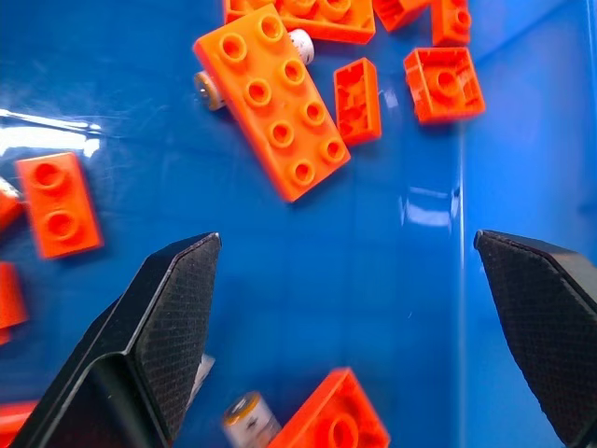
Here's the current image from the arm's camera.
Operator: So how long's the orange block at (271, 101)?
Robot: It's 0.063 m long.
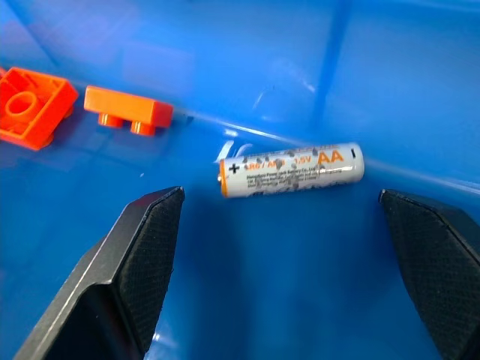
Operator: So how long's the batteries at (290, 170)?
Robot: It's 0.048 m long.
